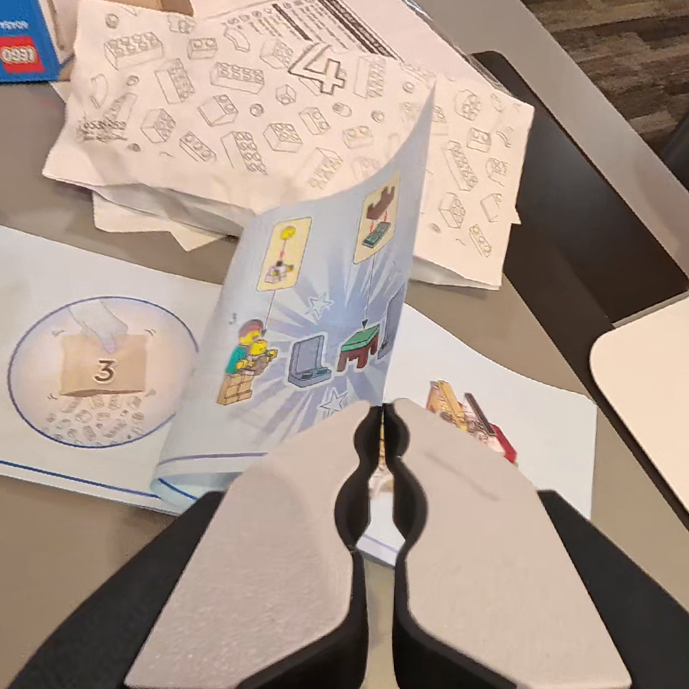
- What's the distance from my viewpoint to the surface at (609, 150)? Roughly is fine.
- 43 cm
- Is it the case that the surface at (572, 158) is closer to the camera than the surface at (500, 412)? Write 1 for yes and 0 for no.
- 0
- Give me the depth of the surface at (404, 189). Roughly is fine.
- 18 cm
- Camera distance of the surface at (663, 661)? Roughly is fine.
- 6 cm
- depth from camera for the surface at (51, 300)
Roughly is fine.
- 29 cm
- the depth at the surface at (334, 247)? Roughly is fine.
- 20 cm
